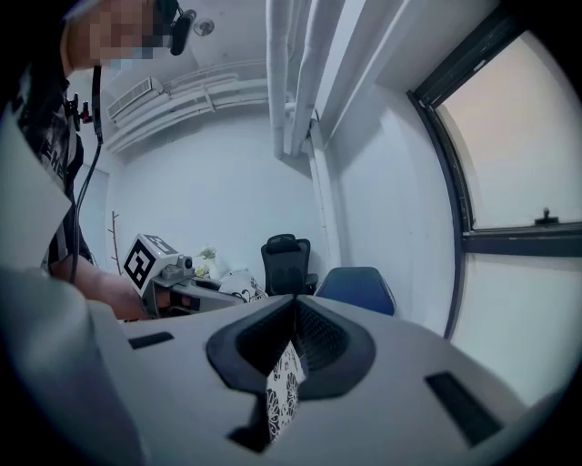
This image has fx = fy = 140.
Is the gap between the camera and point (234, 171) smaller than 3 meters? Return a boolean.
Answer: true
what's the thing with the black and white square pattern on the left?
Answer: It's a white, box-like object with a fiducial-style marker printed on its face.
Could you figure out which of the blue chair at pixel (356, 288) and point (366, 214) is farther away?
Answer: Point (366, 214) sits farther back.
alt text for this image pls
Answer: Fisheye view past a gripper's dark jaws into a white room with chairs, a large window and a person at the left edge.
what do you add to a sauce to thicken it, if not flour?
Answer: A cornstarch slurry
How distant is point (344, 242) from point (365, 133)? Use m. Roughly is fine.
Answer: Close to 1.0 meters.
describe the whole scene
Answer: A wide-angle camera looks out over a gripper whose dark jaws meet around a thin, black-and-white patterned piece. Beyond it is a white-walled room with exposed pipes overhead, two chairs, a cluttered surface and a dark-framed window on the right. A person with a pixelated face stands at the left edge.
